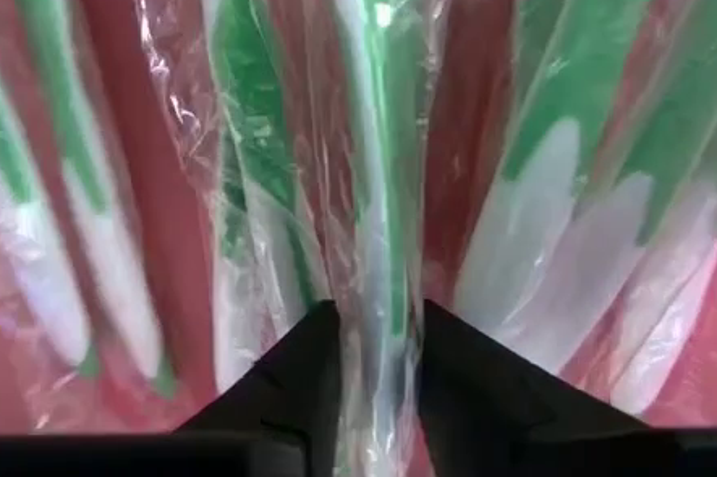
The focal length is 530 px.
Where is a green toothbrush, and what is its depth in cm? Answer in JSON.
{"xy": [246, 57], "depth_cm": 8.6}
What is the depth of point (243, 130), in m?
0.091
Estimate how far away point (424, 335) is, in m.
0.091
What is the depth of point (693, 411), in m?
0.122
